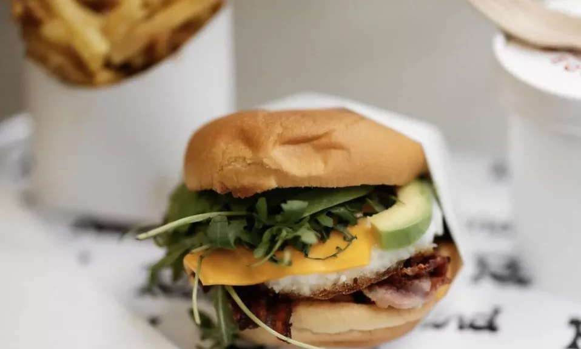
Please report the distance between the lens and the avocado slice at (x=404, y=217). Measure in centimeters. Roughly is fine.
Approximately 40 centimeters.
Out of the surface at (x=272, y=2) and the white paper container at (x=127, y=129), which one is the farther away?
That's the surface at (x=272, y=2).
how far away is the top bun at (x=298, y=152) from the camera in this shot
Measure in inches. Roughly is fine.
Approximately 16 inches.
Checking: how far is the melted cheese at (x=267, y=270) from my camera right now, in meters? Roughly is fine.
The depth is 0.40 meters.
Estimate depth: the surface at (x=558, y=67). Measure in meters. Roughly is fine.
Looks like 0.43 meters.
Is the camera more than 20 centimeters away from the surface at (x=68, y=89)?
yes
